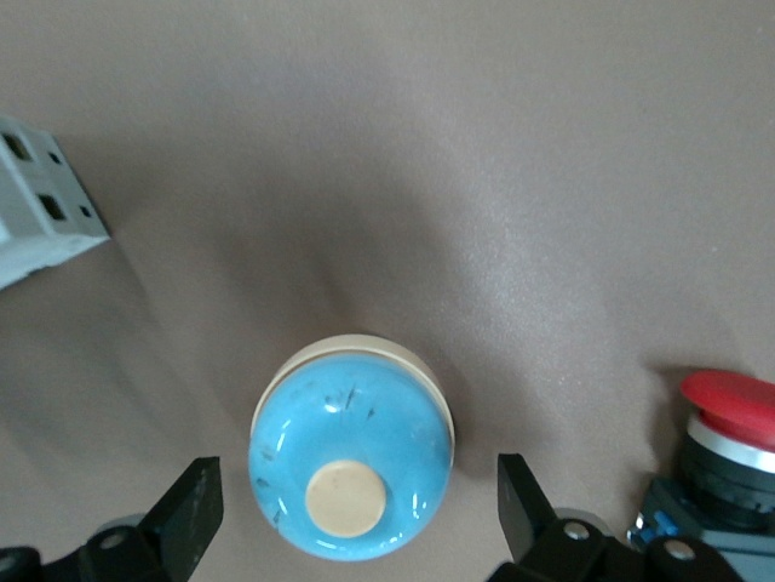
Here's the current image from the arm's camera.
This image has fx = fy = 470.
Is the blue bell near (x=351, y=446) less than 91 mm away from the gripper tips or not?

yes

